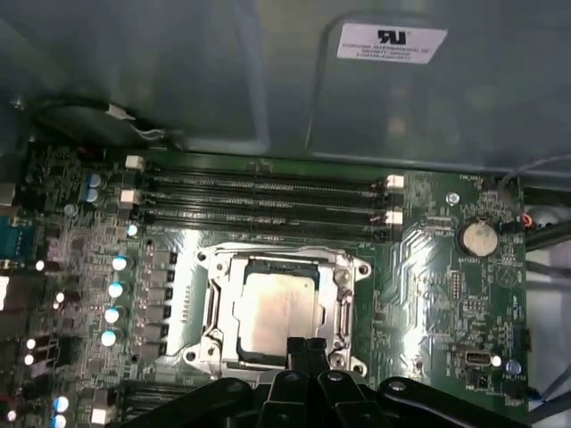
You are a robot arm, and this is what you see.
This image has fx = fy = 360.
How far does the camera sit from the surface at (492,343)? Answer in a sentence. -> From the lens, the surface at (492,343) is about 0.200 m away.
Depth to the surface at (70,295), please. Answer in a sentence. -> The camera sees the surface at (70,295) at a depth of 0.196 m.
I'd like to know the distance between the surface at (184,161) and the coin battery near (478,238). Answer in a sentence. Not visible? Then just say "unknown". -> The segment joining the surface at (184,161) and the coin battery near (478,238) has a length of 0.179 m.
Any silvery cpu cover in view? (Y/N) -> Y
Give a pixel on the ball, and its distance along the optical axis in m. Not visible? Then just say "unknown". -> unknown
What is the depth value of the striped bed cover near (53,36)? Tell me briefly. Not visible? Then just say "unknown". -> unknown
